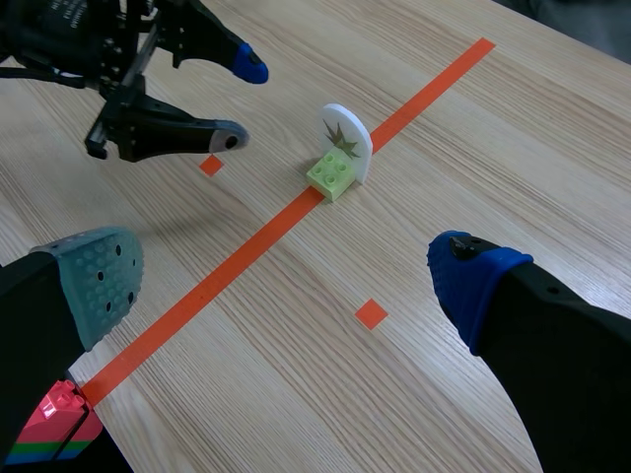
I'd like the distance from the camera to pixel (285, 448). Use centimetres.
28.0 cm.
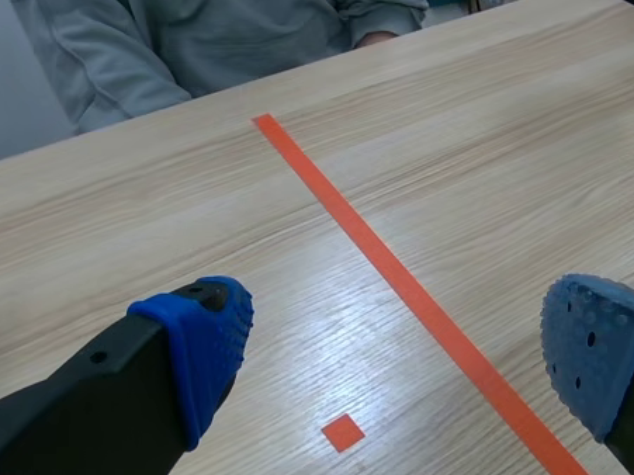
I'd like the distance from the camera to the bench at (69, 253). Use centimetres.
45.0 cm.
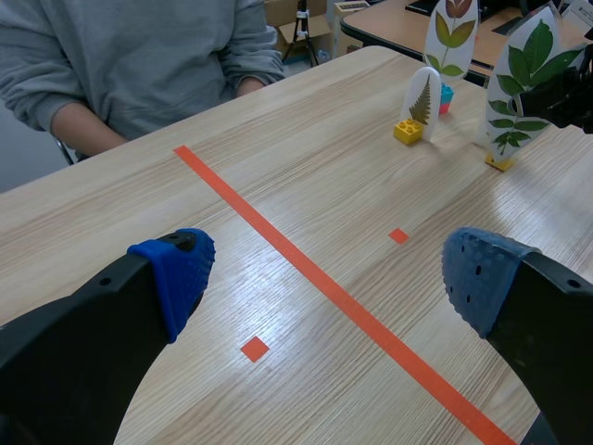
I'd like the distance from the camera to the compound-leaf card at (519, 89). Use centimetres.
43.1 cm.
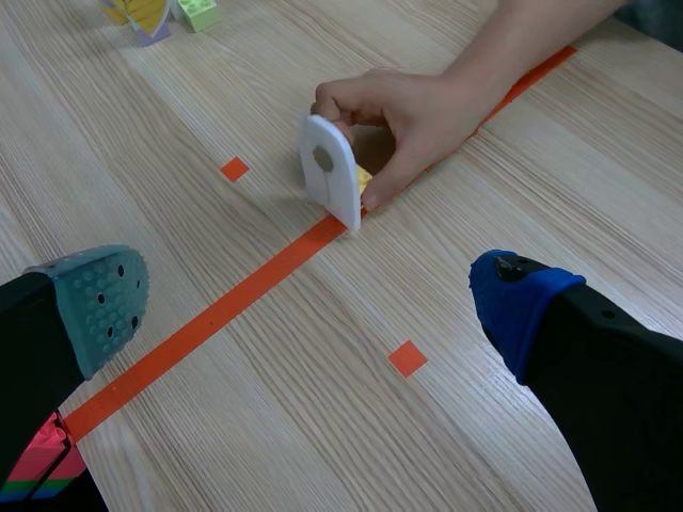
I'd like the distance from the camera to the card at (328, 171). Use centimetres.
29.7 cm.
